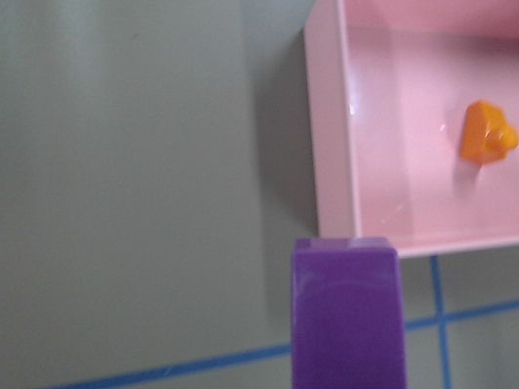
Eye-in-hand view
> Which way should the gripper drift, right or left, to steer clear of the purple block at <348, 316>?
left
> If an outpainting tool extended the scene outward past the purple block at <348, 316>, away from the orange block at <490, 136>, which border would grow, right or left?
left
